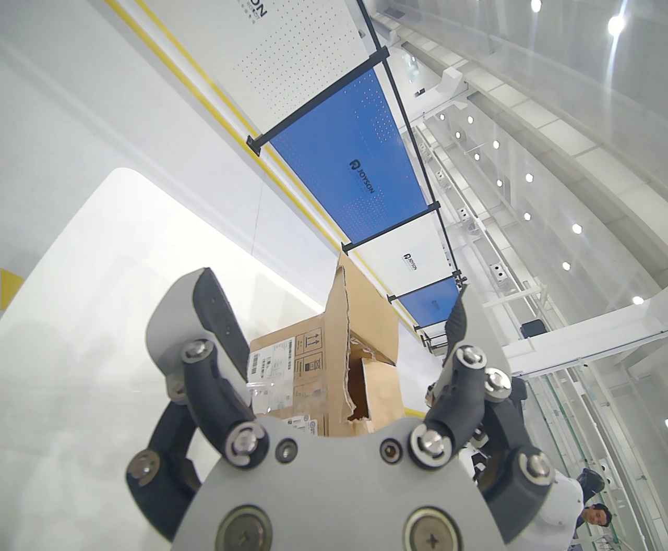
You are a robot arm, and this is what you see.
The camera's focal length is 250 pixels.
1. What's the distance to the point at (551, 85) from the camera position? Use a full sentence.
The point at (551, 85) sits 6.6 meters from the camera.
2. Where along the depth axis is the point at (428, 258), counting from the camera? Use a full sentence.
The depth of the point at (428, 258) is 3.2 meters.
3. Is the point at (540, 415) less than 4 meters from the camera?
No.
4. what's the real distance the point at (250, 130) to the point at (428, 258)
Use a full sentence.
The segment joining the point at (250, 130) and the point at (428, 258) has a length of 2.4 meters.
